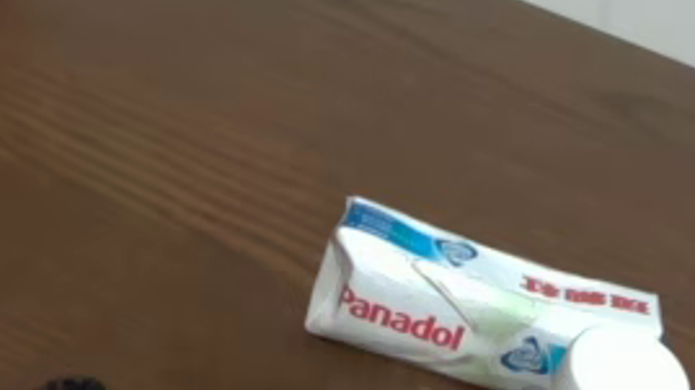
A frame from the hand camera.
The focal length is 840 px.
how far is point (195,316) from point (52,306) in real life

4.8 cm

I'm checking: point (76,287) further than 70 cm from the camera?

No

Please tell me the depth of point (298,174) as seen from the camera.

40.6 cm

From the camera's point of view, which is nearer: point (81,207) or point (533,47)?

Point (81,207)

